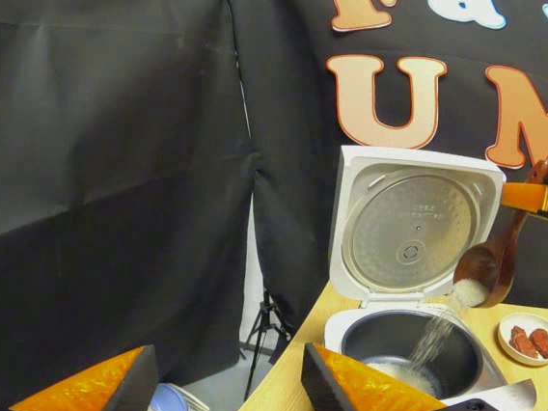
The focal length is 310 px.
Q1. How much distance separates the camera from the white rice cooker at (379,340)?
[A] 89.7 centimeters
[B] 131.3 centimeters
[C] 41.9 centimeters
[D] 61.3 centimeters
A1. [C] 41.9 centimeters

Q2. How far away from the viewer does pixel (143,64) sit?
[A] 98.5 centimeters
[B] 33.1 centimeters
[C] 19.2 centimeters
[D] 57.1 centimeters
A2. [D] 57.1 centimeters

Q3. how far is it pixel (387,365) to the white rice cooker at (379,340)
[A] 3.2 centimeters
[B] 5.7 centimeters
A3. [B] 5.7 centimeters

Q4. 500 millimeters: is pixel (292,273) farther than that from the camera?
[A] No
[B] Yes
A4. [B] Yes

